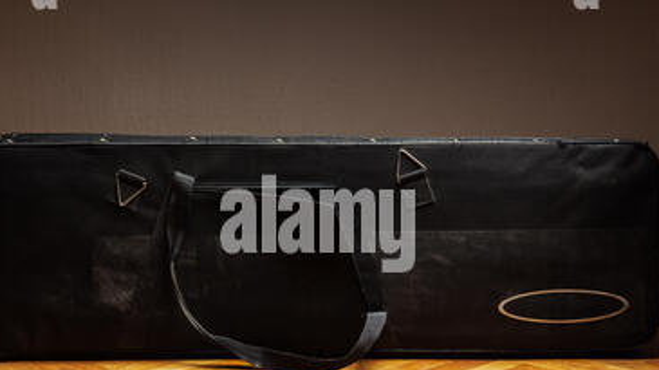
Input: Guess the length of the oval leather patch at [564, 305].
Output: 0.15 m.
